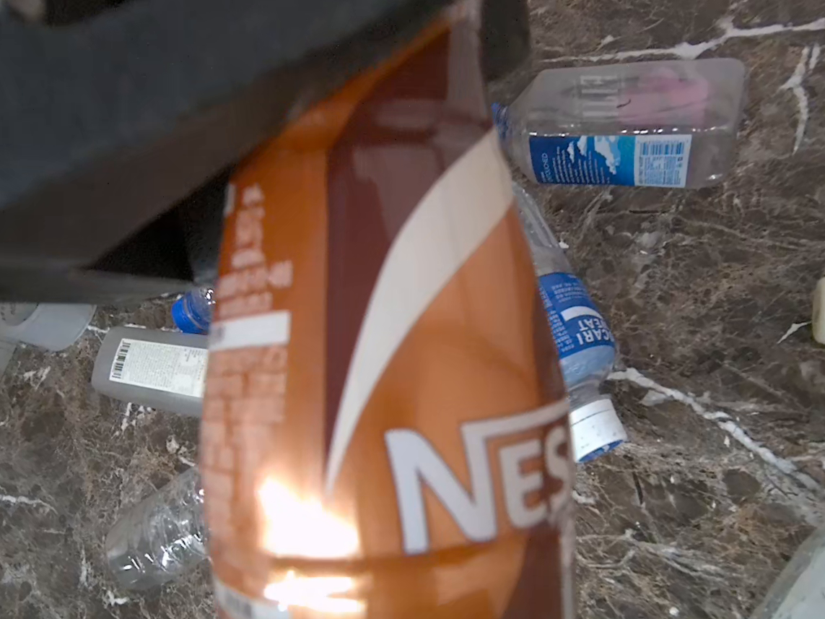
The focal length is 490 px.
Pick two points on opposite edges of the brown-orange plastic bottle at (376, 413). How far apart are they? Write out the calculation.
Real size: about 4.9 cm
Opposite edges: (203, 418), (566, 408)
Size in the image = sqrt((566 - 203)^2 + (418 - 408)^2) = 363 px
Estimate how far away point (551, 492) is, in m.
0.065
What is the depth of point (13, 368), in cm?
54.8
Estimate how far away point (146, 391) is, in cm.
36.8
